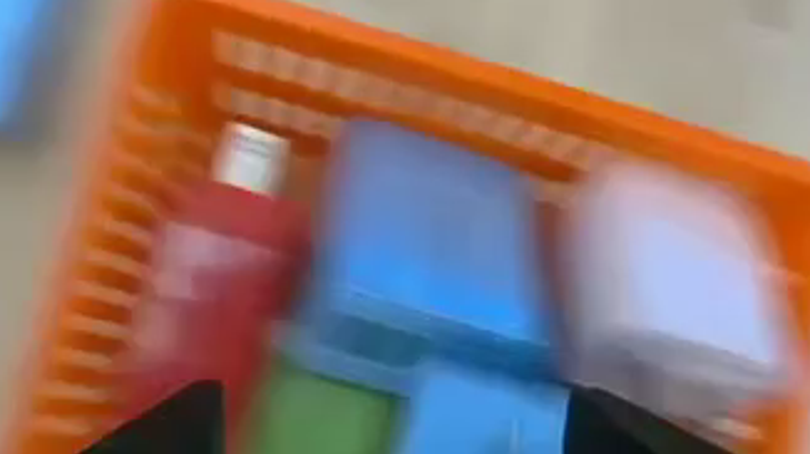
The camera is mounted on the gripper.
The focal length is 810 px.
To point the jaws dead-on at the orange tray near 93,271, how much should they move horizontally and vertically in the gripper's frame?
=> 5.5 centimeters to the left / 0.3 centimeters up
From the tips of the fingers, how far forward along the approach axis is the orange tray near 93,271?
=> 5.3 centimeters
